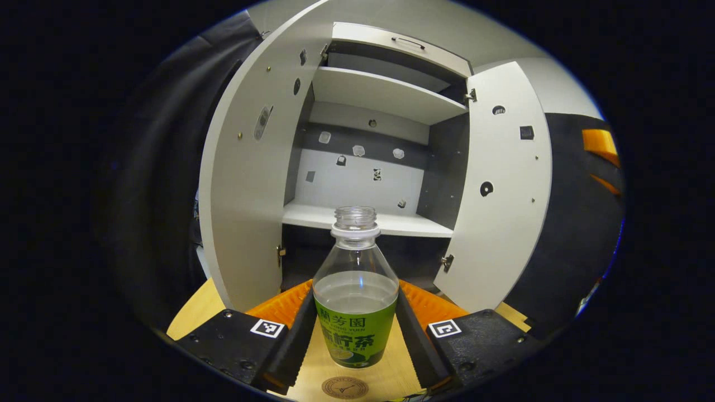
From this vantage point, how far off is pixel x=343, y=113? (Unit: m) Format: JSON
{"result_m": 0.589}
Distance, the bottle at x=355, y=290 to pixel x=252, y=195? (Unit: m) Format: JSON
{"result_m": 0.171}
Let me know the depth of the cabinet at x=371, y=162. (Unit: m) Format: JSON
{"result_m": 0.637}
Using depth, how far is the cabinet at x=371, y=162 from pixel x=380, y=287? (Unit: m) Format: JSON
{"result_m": 0.585}
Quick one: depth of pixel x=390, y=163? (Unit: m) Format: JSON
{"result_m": 0.647}
